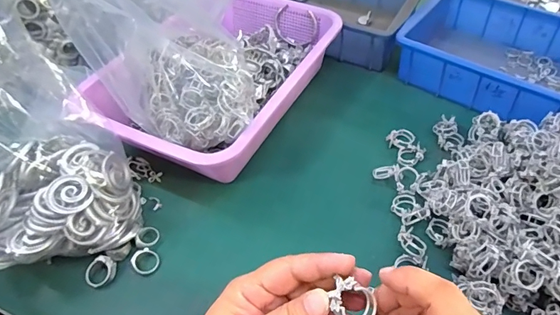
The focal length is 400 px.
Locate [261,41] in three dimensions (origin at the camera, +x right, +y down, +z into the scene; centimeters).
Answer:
(-2.6, -16.9, 58.3)

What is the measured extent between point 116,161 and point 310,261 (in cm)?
24.7

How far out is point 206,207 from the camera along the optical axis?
17.71 inches

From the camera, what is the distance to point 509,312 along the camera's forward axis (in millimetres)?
340

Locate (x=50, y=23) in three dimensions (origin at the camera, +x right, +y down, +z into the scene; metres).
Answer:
(-0.284, -0.168, 0.527)

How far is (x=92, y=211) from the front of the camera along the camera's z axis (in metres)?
0.393

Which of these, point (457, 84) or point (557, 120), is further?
point (457, 84)

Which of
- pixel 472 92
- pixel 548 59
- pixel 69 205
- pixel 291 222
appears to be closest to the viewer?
pixel 69 205

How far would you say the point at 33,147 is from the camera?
420 mm

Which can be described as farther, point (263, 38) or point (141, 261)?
point (263, 38)

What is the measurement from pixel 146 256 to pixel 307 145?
0.713 ft

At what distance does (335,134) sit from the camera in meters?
0.504

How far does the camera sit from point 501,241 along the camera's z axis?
0.343 metres

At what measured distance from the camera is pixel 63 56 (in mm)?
565

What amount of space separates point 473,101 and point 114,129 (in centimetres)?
42.2

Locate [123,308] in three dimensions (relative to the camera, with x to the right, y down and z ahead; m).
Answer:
(-0.145, 0.141, 0.396)

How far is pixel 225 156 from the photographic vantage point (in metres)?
0.397

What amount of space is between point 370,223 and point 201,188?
194mm

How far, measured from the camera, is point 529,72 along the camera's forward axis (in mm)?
527

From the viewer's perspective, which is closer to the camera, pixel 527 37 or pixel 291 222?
pixel 291 222

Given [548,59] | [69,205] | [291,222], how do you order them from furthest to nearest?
1. [548,59]
2. [291,222]
3. [69,205]

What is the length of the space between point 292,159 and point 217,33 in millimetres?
181

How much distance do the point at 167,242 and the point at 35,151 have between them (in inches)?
6.12
